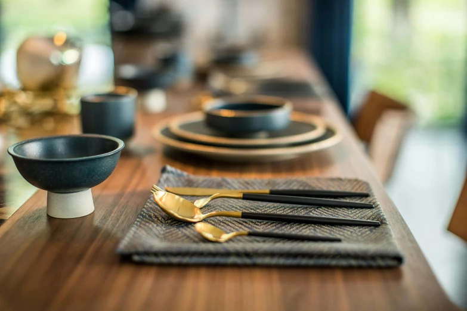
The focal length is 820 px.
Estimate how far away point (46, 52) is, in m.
1.378
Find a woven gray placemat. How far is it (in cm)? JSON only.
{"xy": [250, 249], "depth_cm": 75.1}
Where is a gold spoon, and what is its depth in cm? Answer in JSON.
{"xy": [197, 216], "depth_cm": 83.0}
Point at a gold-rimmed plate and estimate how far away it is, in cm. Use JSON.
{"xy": [247, 150], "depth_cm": 106.4}
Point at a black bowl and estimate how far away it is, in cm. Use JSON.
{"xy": [67, 161], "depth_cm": 80.7}
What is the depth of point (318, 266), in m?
0.750
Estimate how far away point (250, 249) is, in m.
0.751
